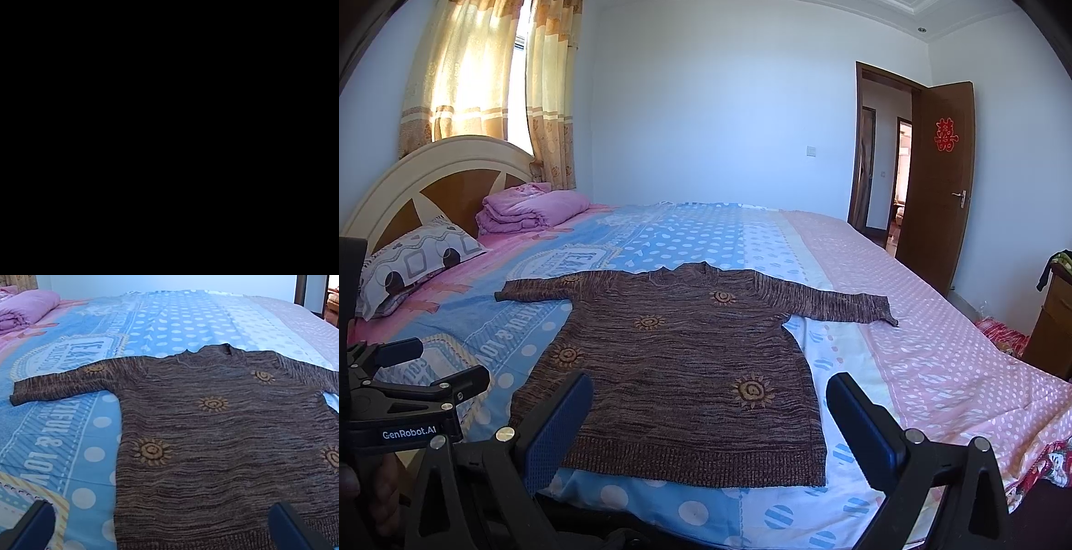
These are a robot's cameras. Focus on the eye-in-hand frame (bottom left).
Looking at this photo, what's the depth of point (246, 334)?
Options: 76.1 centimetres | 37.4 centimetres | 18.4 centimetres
76.1 centimetres
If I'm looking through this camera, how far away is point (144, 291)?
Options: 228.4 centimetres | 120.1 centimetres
228.4 centimetres
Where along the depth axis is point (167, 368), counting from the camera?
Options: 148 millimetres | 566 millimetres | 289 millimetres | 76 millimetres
566 millimetres
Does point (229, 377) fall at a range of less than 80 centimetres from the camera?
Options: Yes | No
Yes
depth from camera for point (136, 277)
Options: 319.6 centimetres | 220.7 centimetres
220.7 centimetres
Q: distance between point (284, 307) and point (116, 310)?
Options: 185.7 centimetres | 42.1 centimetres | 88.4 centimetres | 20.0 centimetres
88.4 centimetres
